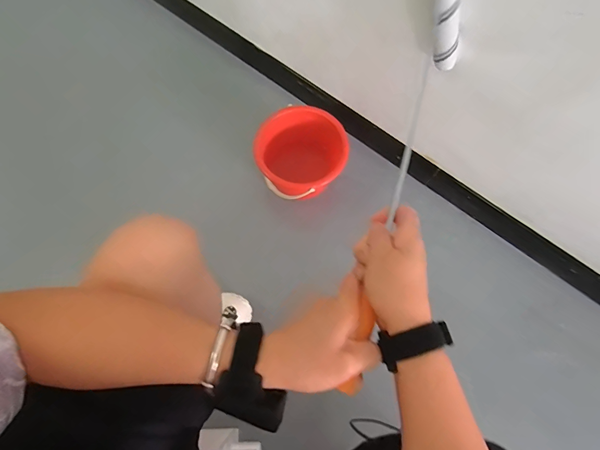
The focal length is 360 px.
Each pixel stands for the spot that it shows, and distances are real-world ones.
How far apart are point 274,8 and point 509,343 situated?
85.6 cm

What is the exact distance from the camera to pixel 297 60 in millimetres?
808

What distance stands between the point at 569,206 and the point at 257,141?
62.7 cm

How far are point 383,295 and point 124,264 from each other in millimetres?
237

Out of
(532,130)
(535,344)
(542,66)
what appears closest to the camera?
(542,66)

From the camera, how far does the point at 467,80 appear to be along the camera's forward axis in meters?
0.639

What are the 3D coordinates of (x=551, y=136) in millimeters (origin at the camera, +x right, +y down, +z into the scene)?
(457, -162, 656)

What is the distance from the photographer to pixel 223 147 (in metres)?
1.055

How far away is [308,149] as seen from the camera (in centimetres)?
82.9

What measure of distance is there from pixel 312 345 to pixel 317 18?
66.7 centimetres

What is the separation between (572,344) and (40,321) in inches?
35.29

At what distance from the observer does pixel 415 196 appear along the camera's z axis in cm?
87.3

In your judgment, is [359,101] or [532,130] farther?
[359,101]

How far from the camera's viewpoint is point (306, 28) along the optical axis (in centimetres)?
74.7

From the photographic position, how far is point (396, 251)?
1.043ft

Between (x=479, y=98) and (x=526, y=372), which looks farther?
(x=526, y=372)

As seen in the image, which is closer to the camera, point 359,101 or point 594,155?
point 594,155

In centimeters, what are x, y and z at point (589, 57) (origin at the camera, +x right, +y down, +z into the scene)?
(45.9, -26.6, 57.2)

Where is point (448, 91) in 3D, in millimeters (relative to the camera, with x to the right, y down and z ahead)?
(272, -245, 662)

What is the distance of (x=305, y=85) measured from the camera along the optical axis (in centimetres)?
83.7

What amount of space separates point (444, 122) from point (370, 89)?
167mm

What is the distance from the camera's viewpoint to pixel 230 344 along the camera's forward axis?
293mm

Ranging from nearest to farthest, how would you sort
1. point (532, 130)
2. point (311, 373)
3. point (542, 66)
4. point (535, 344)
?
point (311, 373)
point (542, 66)
point (532, 130)
point (535, 344)
